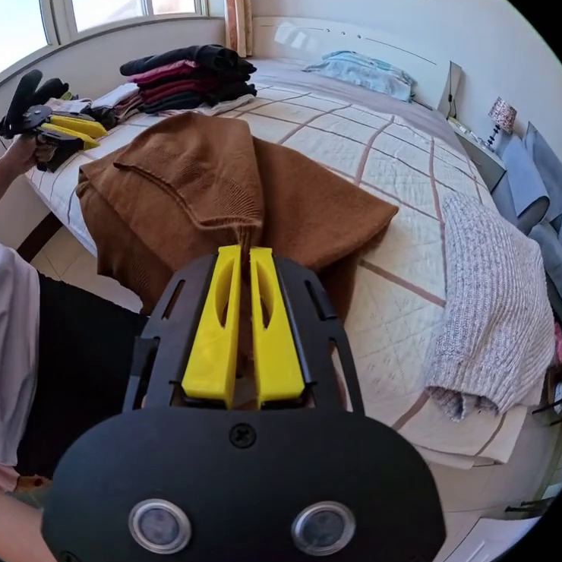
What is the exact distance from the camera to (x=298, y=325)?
0.08 m

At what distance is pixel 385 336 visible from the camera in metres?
0.20

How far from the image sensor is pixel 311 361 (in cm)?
6.9

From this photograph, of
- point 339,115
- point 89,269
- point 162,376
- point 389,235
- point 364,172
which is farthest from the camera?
point 89,269

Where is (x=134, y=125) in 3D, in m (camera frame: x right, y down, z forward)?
(-0.397, -0.447, 0.407)

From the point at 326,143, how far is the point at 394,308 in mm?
354

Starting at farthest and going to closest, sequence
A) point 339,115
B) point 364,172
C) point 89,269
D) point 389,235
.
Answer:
1. point 89,269
2. point 339,115
3. point 364,172
4. point 389,235

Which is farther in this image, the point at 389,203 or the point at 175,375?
the point at 389,203

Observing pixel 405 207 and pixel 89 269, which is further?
pixel 89 269

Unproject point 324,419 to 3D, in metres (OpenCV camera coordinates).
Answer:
(0.013, 0.037, 0.050)

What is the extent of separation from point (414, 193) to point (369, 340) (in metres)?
0.30

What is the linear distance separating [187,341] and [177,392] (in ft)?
0.06

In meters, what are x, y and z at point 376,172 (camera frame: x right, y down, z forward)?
(0.181, -0.194, 0.344)

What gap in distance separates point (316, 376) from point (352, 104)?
907 millimetres

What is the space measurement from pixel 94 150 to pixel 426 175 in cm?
80.2

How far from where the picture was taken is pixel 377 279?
0.733 ft

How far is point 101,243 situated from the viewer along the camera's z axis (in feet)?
0.81

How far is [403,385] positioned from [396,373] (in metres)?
0.02

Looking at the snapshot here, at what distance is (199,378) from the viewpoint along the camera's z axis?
0.06 m

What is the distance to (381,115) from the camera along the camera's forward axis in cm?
57.8

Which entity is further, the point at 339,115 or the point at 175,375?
the point at 339,115

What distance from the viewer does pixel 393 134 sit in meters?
0.48

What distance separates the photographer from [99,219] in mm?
235
